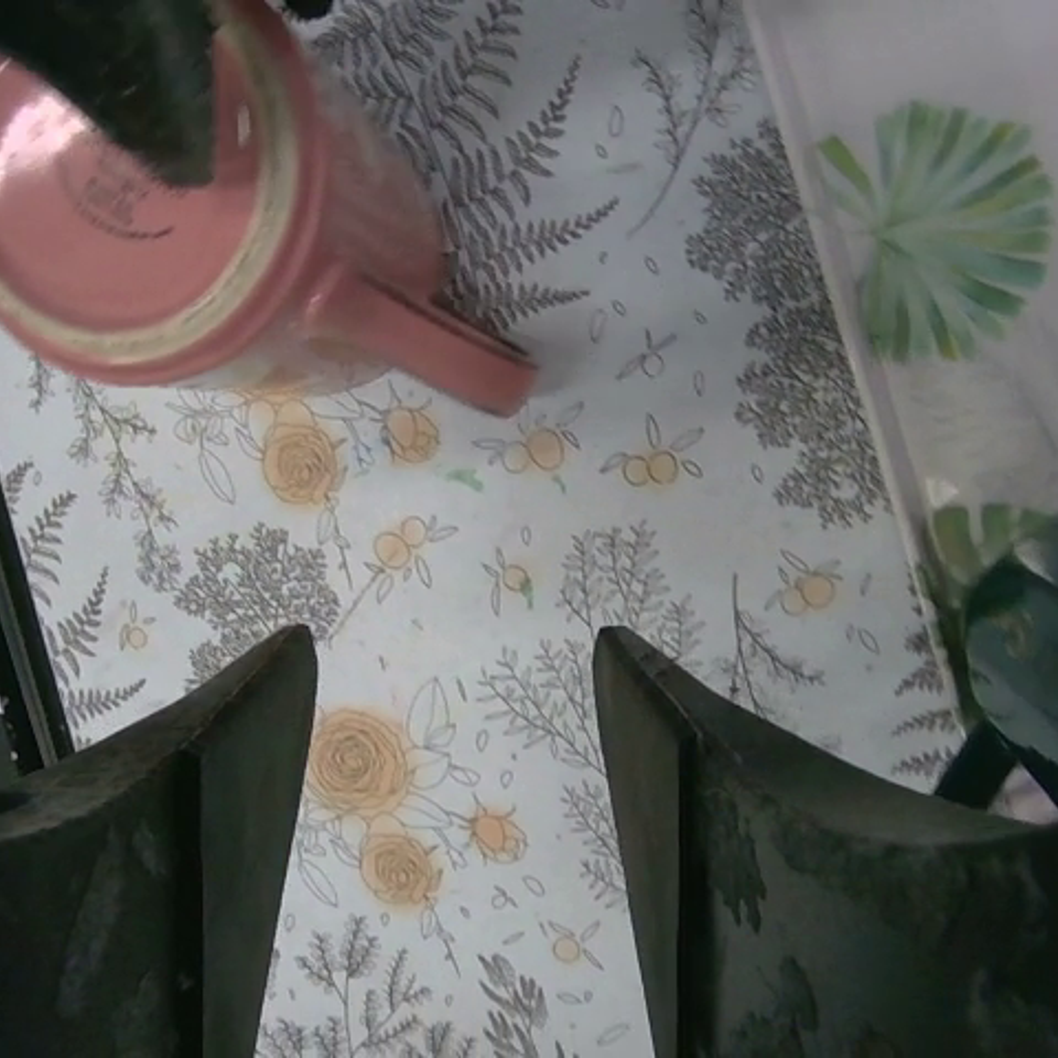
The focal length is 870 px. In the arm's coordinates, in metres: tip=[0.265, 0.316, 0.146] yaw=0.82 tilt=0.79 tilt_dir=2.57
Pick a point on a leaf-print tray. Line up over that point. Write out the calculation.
Leaf-print tray: at (970, 137)
Where the gripper would land: (524, 558)
Offset right in the picture ≈ 0.124 m
Offset up in the picture ≈ 0.120 m
Picture right, in the arm's axes = (cos(yaw), sin(yaw)) = (cos(0.82), sin(0.82)) = (0.682, 0.731)
Picture up, in the arm's axes = (-sin(yaw), cos(yaw)) = (-0.731, 0.682)
Move = offset right × picture right + offset up × picture up = 0.124 × (0.682, 0.731) + 0.120 × (-0.731, 0.682) = (-0.003, 0.172) m
Target = tip + move = (0.265, 0.316) + (-0.003, 0.172) = (0.262, 0.488) m
Distance to move = √((-0.003)² + 0.172²) = 0.172 m
Already lined up (within 0.02 m)? 0.172 ≥ 0.02, so no
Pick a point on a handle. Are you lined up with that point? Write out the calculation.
Handle: at (417, 340)
Where the gripper would land: (524, 558)
Offset right in the picture ≈ -0.018 m
Offset up in the picture ≈ 0.060 m
Picture right, in the arm's axes = (cos(yaw), sin(yaw)) = (cos(0.82), sin(0.82)) = (0.682, 0.731)
Picture up, in the arm's axes = (-sin(yaw), cos(yaw)) = (-0.731, 0.682)
Move = offset right × picture right + offset up × picture up = -0.018 × (0.682, 0.731) + 0.060 × (-0.731, 0.682) = (-0.056, 0.028) m
Target = tip + move = (0.265, 0.316) + (-0.056, 0.028) = (0.209, 0.344) m
Distance to move = √((-0.056)² + 0.028²) = 0.063 m
Lined up (within 0.02 m)? 0.063 ≥ 0.02, so no
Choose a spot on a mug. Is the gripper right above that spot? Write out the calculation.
Mug: at (289, 274)
Where the gripper would land: (524, 558)
Offset right in the picture ≈ -0.034 m
Offset up in the picture ≈ 0.069 m
Picture right, in the arm's axes = (cos(yaw), sin(yaw)) = (cos(0.82), sin(0.82)) = (0.682, 0.731)
Picture up, in the arm's axes = (-sin(yaw), cos(yaw)) = (-0.731, 0.682)
Move = offset right × picture right + offset up × picture up = -0.034 × (0.682, 0.731) + 0.069 × (-0.731, 0.682) = (-0.074, 0.022) m
Target = tip + move = (0.265, 0.316) + (-0.074, 0.022) = (0.191, 0.338) m
Distance to move = √((-0.074)² + 0.022²) = 0.077 m
Lined up (within 0.02 m)? 0.077 ≥ 0.02, so no
